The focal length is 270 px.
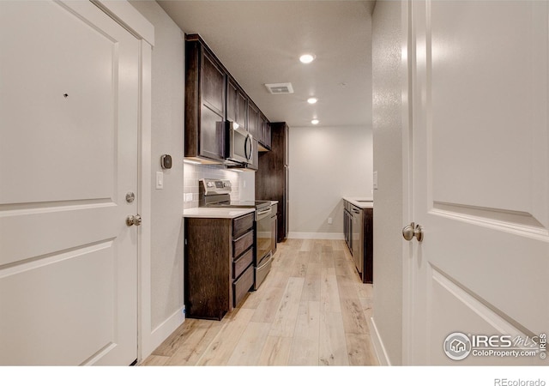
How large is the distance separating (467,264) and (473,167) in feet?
0.79

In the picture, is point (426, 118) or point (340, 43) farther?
point (340, 43)

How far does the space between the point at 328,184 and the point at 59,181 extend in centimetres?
502

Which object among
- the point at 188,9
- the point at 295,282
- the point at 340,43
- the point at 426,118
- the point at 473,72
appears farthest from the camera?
the point at 295,282

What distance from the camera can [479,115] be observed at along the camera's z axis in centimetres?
64

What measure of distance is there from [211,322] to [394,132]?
75.3 inches

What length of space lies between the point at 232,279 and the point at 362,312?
1166mm

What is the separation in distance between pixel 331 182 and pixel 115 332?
190 inches

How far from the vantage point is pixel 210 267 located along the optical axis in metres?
2.24

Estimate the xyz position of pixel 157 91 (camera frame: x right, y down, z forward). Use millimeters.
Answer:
(-799, -694, 1864)

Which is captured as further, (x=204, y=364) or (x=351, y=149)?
(x=351, y=149)

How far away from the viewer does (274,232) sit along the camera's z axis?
410 cm

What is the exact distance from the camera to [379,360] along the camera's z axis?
5.40 feet

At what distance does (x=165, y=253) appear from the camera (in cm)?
198

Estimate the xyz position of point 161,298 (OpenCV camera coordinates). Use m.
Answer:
(-0.79, 0.74, 1.92)

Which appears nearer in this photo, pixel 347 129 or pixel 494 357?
pixel 494 357

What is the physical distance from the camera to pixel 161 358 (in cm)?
171

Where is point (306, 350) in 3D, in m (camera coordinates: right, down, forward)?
(0.21, 1.03, 1.79)

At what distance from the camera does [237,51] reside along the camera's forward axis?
2.52 metres

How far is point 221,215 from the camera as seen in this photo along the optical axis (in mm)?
2225

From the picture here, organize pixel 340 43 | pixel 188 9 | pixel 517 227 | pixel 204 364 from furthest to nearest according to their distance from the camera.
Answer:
pixel 340 43, pixel 188 9, pixel 204 364, pixel 517 227

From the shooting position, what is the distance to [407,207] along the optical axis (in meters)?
1.12

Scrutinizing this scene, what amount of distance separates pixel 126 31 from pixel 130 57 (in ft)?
0.46
